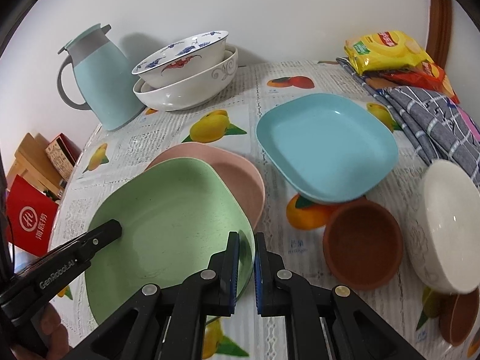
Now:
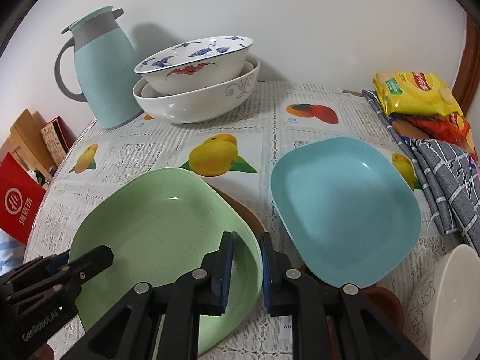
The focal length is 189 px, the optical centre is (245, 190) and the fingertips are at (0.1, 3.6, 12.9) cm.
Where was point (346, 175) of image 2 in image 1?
[324, 123]
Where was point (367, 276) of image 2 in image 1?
[354, 192]
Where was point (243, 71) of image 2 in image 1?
[224, 58]
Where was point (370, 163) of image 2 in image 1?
[343, 110]
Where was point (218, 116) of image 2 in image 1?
[209, 98]
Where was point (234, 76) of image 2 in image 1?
[217, 62]
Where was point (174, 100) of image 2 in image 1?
[170, 90]
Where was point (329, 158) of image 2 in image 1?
[306, 112]
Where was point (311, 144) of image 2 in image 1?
[288, 102]
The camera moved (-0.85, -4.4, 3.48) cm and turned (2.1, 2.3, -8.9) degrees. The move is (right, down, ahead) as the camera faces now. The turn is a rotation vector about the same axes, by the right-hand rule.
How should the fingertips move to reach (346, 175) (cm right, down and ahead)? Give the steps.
Match in image 1: (324, 123)
Lens distortion: too large to triangulate
Estimated depth ≈ 18.0 cm
Right of the camera ≈ 10.7 cm
Down from the camera ≈ -1.5 cm
From the fingertips = (right, down, depth) - fingertips = (10.7, -1.5, 18.0) - (0.1, 3.6, 12.9) = (10.6, -5.1, 5.1) cm
Between the fingers? no
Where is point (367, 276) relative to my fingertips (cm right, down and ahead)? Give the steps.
Match in image 1: (354, 192)
Lens distortion: too large to triangulate
Estimated depth ≈ 11.0 cm
Right of the camera ≈ 9.2 cm
Down from the camera ≈ 6.5 cm
From the fingertips = (right, down, depth) - fingertips = (9.2, 6.5, 11.0) - (0.1, 3.6, 12.9) = (9.1, 2.9, -1.9) cm
Between the fingers? no
